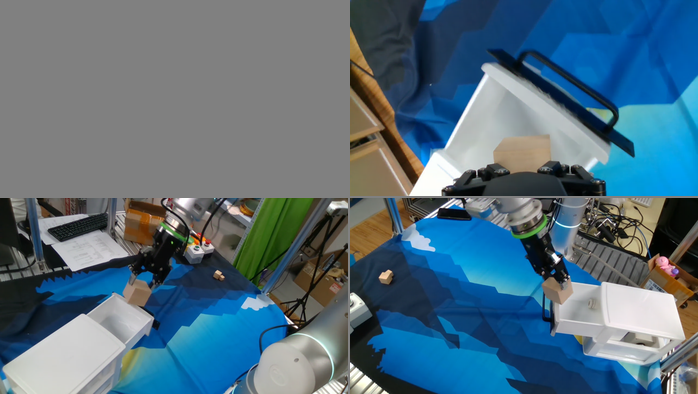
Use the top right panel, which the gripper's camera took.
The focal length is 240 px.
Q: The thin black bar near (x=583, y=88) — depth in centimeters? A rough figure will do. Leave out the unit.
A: 27
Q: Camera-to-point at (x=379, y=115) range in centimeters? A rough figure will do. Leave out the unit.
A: 197
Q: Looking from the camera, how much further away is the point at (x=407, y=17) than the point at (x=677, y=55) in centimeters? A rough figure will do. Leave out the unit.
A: 17
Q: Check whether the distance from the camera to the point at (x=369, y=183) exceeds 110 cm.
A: yep
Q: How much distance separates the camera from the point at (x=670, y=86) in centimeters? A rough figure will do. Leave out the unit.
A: 37
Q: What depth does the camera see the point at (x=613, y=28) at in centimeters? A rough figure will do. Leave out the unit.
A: 38
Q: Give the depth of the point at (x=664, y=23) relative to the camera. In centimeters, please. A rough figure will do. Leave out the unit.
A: 36
